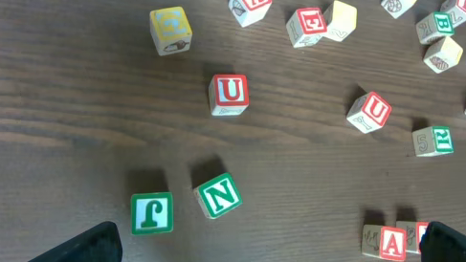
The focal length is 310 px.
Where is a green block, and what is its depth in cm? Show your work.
Pixel: (218, 195)
Edge pixels: (201, 205), (235, 188)
Span in pixels = sqrt((235 - 201)**2 + (205 - 188)**2) = 38 px
Actual span ~ 3.1 cm
Depth = focal length * actual span / span in pixels = 310 * 3.1 / 38 = 25.3 cm
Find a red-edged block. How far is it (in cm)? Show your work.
Pixel: (392, 250)
Edge pixels: (391, 261), (395, 227)
Span in pixels = sqrt((395 - 391)**2 + (261 - 227)**2) = 34 px
Actual span ~ 3.2 cm
Depth = focal length * actual span / span in pixels = 310 * 3.2 / 34 = 29.2 cm
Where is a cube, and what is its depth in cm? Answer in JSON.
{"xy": [250, 4], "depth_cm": 31.0}
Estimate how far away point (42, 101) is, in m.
0.257
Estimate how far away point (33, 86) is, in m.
0.257
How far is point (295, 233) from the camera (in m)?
0.301
